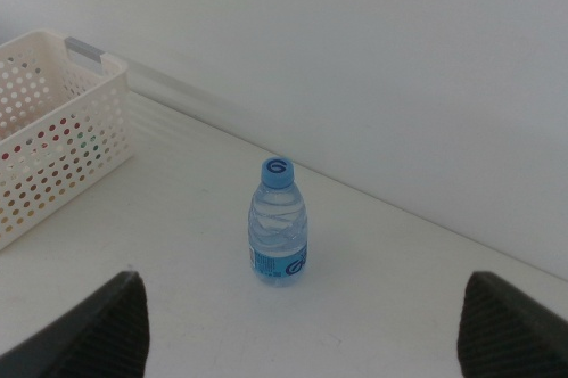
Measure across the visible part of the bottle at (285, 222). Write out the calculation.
Real size ≈ 6.0 cm
Edge pixels: (248, 222), (306, 222)
Size in pixels = 306 − 248 = 58 px
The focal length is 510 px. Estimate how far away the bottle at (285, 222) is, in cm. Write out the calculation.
Depth = focal length × real size / size in pixels = 510 × 6.0 / 58 = 52.8 cm
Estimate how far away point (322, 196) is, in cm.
69.2
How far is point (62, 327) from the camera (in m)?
0.089
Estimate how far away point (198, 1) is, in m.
0.651
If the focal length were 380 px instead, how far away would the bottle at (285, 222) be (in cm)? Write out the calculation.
Depth = focal length × real size / size in pixels = 380 × 6.0 / 58 = 39.3 cm
